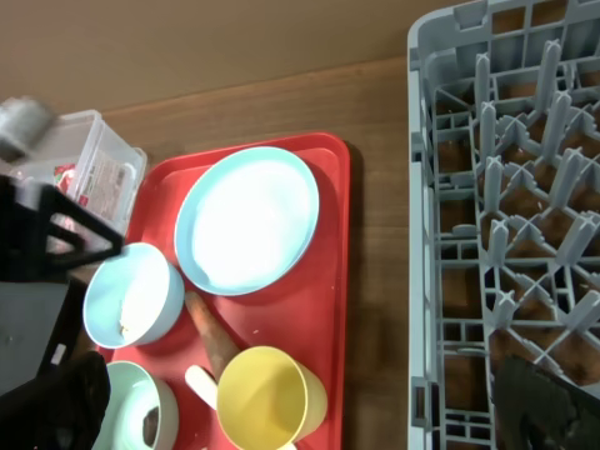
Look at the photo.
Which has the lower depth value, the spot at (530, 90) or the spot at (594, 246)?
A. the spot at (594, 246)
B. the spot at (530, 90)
A
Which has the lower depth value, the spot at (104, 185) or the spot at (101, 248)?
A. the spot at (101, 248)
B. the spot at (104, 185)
A
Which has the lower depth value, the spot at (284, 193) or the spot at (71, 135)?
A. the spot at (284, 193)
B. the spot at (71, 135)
A
